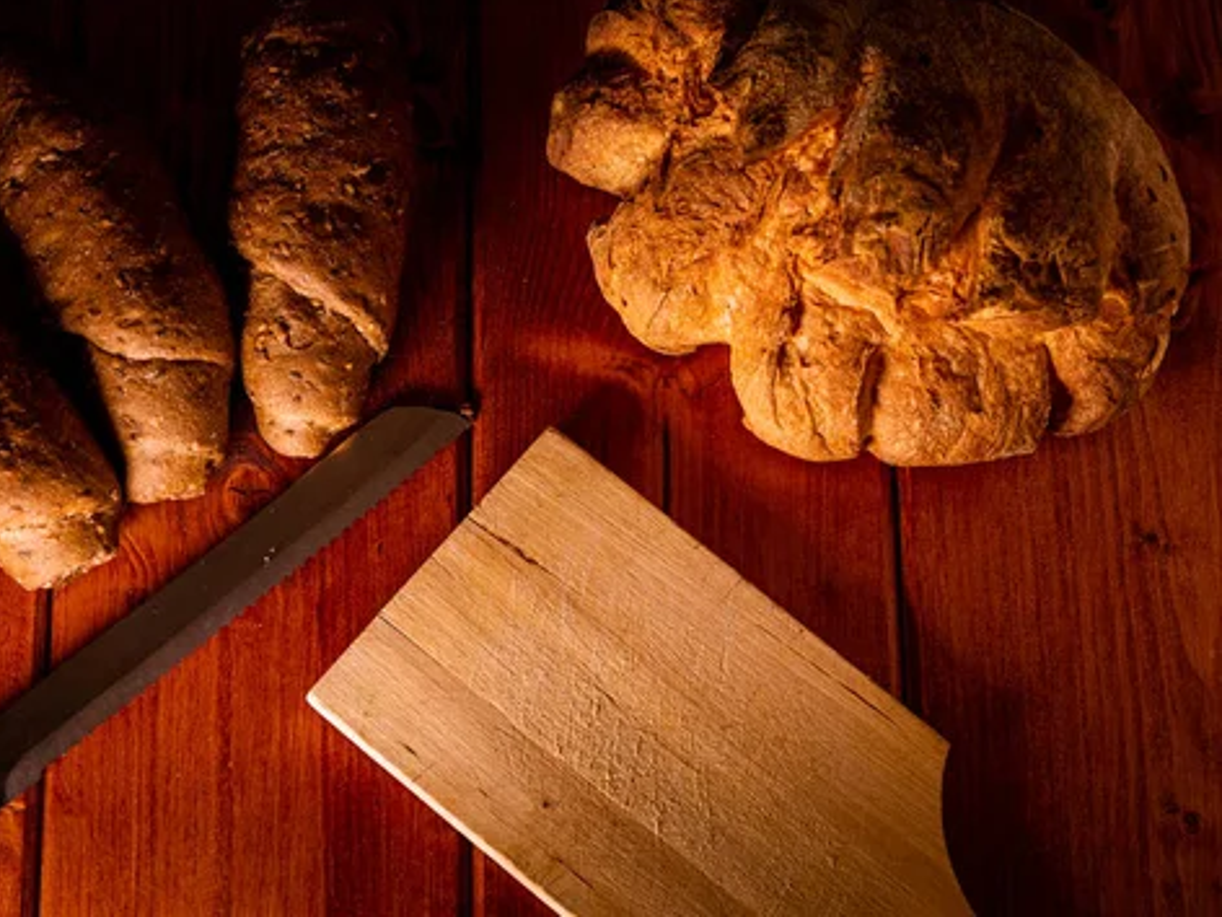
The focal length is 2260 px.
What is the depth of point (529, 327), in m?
0.919
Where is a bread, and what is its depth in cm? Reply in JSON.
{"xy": [871, 208], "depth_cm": 78.2}
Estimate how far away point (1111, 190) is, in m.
0.822
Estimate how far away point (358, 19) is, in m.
0.867
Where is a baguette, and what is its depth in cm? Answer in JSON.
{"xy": [319, 211], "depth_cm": 84.5}
